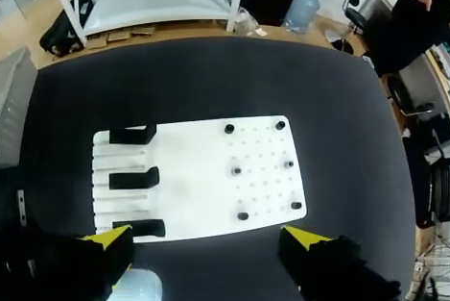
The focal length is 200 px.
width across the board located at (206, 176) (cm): 15.7
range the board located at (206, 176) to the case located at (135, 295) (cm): 18.6
